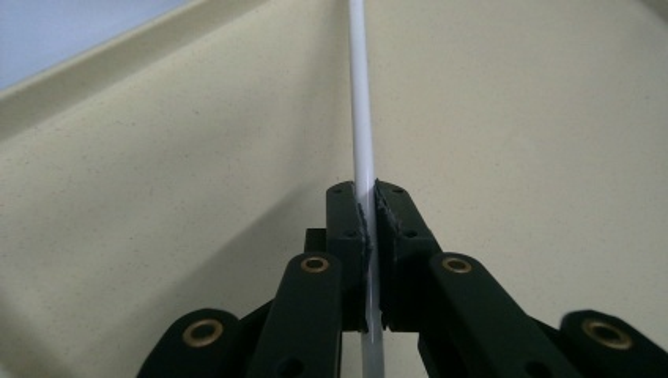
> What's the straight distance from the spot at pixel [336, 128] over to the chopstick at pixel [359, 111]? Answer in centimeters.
My estimate is 3.6 cm.
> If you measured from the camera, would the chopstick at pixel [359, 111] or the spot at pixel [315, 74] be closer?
That's the chopstick at pixel [359, 111].
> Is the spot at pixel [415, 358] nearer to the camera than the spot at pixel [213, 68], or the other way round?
The spot at pixel [415, 358], it seems.
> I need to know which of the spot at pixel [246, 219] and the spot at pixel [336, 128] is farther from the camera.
That would be the spot at pixel [336, 128].
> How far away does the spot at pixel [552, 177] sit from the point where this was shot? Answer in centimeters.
About 16.6 cm.
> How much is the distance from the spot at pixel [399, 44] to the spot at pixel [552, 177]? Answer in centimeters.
About 10.0 cm apart.
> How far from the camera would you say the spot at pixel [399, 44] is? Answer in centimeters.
17.3 cm or so.
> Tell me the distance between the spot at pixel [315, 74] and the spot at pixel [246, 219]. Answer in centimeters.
7.4 cm or so.
